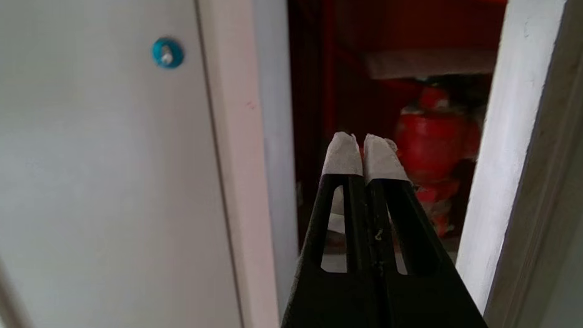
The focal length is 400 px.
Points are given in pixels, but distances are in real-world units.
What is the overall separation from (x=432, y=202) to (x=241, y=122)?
0.347 m

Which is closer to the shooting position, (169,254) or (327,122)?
(327,122)

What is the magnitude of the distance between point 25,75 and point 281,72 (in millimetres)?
512

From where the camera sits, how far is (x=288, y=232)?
58.5 centimetres

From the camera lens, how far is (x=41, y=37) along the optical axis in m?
0.697

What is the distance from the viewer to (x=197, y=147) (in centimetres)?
77.4

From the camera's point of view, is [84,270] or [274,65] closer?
[274,65]

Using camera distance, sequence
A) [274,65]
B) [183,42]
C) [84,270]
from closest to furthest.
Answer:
1. [274,65]
2. [183,42]
3. [84,270]

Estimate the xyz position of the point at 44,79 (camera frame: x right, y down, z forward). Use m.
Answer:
(-0.424, -0.145, 0.729)

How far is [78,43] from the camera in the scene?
69.8cm

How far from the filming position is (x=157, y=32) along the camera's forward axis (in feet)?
2.241

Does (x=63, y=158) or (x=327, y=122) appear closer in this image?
(x=327, y=122)

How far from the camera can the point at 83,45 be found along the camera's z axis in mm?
698

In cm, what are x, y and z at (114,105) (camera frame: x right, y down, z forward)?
(-31.2, -10.5, 74.4)

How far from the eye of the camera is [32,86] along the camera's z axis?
28.96 inches

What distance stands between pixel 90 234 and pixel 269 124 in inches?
22.40

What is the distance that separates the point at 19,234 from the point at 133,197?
27.0 centimetres

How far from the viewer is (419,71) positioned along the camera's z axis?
48.8 centimetres

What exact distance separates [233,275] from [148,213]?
0.750 ft

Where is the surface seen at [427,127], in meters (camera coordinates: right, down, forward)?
(0.193, -0.053, 0.559)

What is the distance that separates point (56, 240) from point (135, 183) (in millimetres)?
237

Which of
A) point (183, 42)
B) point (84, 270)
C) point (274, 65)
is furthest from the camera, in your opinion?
point (84, 270)

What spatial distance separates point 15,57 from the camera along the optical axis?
714 mm
